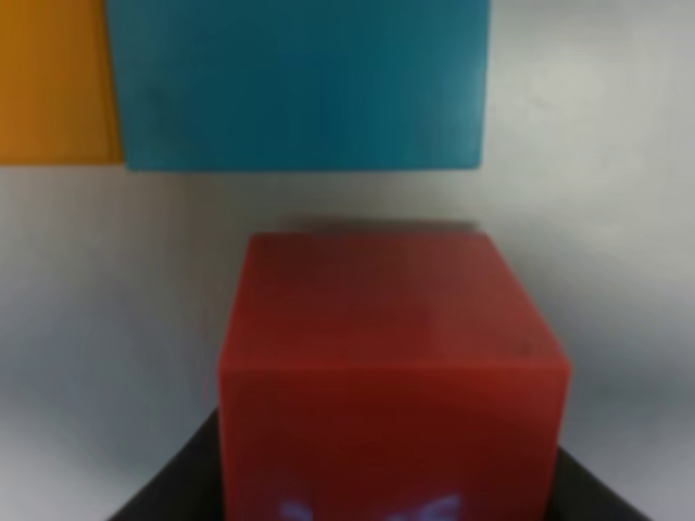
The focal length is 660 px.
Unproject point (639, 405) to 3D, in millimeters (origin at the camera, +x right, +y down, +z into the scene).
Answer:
(57, 28, 132)

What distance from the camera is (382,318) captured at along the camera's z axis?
85 mm

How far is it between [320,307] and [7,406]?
0.250 feet

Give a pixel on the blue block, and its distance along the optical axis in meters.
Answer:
(304, 83), 0.073 meters

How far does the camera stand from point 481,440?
82 mm

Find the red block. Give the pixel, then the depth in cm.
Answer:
[390,370], 7.7 cm

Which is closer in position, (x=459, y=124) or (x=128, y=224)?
(x=459, y=124)

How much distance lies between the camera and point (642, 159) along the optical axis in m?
0.116

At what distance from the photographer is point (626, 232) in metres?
0.121

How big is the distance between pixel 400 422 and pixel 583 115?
0.066m

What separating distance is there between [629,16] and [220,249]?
0.080 metres

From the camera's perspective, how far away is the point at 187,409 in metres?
0.126

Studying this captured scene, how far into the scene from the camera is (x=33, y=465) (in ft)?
0.430

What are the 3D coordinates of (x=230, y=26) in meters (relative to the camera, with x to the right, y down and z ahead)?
(-0.013, -0.026, 0.072)

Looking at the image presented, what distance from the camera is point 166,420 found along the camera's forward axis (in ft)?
0.417

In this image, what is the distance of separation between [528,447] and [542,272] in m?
0.048

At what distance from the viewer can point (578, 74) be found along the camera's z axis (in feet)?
0.367

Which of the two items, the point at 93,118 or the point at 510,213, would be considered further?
the point at 510,213

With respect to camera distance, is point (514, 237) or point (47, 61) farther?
point (514, 237)
